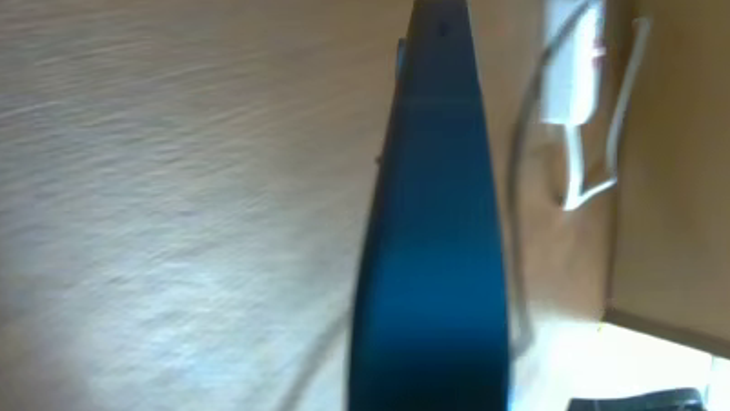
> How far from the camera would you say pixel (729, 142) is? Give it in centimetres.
69.7 cm from the camera.
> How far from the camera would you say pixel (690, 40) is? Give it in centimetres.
68.8 cm from the camera.
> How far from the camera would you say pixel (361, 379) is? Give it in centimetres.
6.6 cm from the camera.
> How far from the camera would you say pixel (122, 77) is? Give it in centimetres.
13.8 cm from the camera.
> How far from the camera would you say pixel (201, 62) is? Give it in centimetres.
15.5 cm from the camera.
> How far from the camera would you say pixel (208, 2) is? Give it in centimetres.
15.4 cm from the camera.
